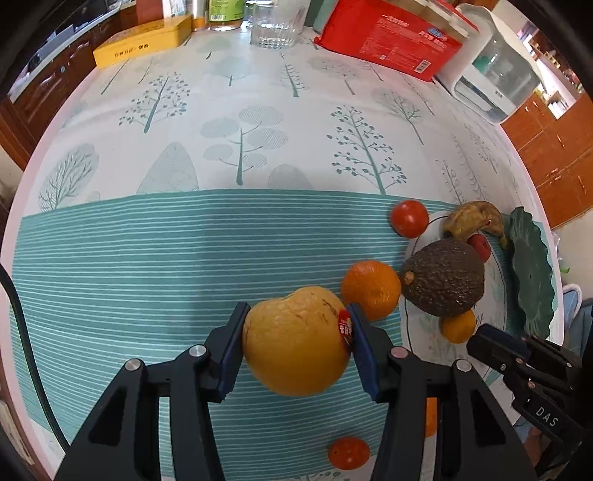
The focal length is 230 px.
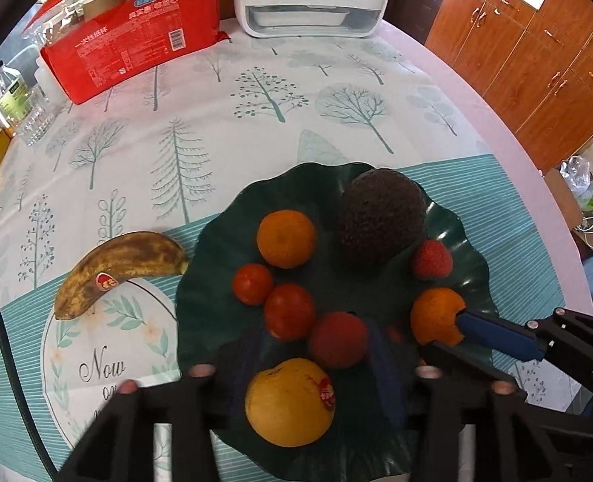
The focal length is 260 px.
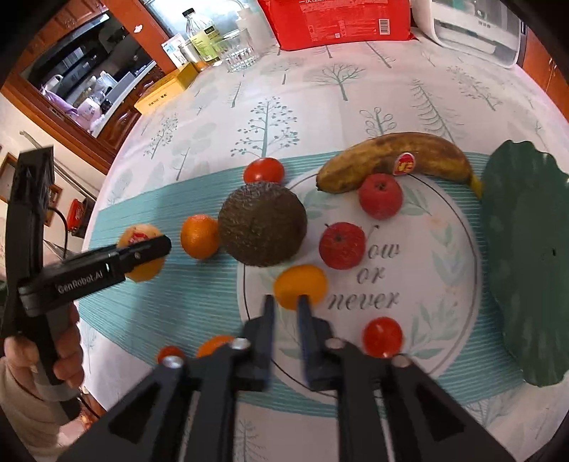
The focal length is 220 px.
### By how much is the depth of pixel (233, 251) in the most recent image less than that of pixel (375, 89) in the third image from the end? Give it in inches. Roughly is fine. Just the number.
5

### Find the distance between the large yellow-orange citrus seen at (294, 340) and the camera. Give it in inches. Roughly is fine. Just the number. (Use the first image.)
3

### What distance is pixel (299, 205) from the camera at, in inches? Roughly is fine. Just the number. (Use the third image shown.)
6

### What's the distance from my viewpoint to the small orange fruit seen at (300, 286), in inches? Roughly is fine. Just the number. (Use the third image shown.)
5

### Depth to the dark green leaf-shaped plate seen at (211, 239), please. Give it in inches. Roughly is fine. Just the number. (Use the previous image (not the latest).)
7

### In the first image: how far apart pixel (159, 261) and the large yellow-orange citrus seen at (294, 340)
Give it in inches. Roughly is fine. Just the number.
4

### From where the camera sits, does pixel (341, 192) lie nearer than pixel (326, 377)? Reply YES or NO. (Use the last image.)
NO

